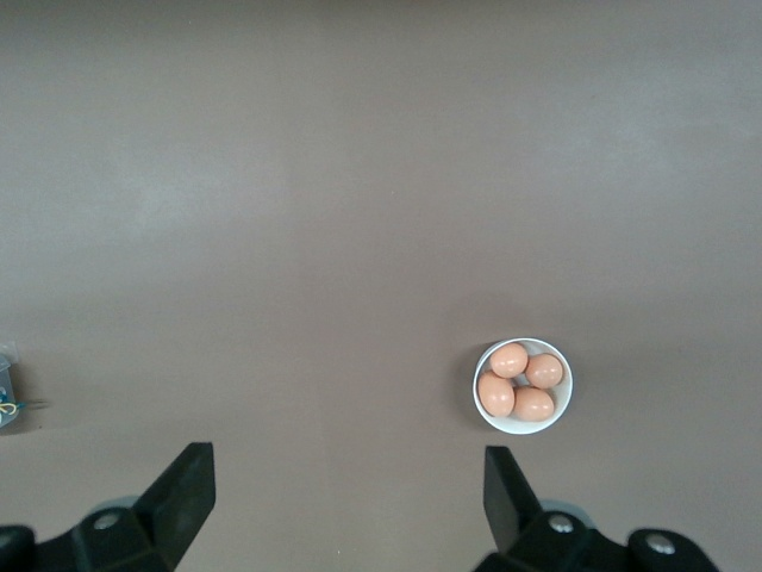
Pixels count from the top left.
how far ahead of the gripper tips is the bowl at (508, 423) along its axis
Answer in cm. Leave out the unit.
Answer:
37.1
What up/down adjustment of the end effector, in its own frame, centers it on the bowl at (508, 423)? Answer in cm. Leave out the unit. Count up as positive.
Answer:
-14.7
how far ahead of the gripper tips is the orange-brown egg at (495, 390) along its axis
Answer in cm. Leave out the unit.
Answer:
36.8
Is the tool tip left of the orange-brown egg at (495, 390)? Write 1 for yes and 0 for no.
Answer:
1
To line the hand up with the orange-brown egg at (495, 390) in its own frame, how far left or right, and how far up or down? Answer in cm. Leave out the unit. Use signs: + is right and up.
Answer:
14.6, -10.4
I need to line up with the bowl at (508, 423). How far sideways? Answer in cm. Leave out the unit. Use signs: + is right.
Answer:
16.4
